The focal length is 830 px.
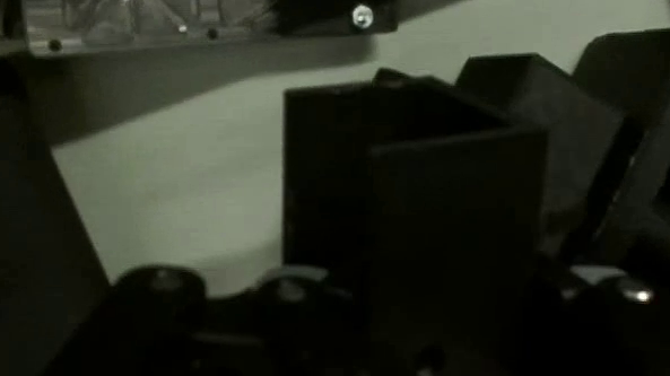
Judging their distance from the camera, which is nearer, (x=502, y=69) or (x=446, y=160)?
(x=446, y=160)

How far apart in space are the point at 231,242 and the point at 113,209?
3.2 cm

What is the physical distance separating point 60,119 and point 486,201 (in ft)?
0.385

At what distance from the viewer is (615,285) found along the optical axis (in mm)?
131

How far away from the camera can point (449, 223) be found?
0.133 metres

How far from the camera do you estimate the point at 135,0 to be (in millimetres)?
193

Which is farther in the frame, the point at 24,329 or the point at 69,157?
the point at 69,157

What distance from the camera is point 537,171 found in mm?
135

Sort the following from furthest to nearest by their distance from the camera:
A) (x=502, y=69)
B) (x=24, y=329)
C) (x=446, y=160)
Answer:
(x=502, y=69) → (x=24, y=329) → (x=446, y=160)

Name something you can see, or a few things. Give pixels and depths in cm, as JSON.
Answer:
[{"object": "black block", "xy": [440, 177], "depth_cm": 13.0}]

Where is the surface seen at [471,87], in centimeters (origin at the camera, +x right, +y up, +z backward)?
(3.4, 2.6, -21.2)

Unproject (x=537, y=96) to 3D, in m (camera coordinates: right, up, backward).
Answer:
(0.048, 0.022, -0.201)

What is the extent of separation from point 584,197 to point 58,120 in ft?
0.432

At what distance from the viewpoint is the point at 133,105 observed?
209 mm

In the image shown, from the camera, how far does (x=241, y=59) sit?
0.216 metres

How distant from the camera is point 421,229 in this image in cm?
13.2

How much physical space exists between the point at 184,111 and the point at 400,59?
0.062m

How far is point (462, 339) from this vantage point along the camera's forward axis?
0.141 m
